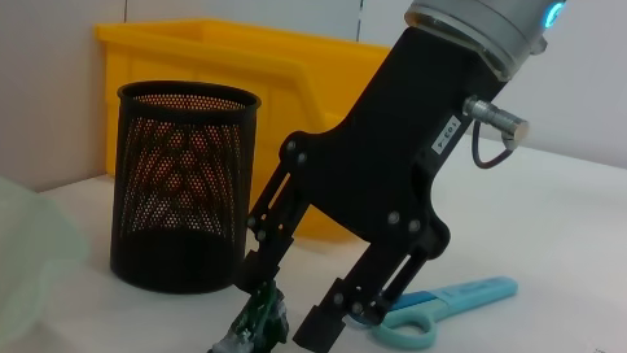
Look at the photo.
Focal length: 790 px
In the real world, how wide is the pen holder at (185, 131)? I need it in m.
Roughly 0.076 m.
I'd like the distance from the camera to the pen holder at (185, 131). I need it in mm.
Roughly 417 mm.
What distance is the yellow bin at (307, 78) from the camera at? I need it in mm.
Roughly 497 mm.
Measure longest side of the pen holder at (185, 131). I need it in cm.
Roughly 13.0 cm.
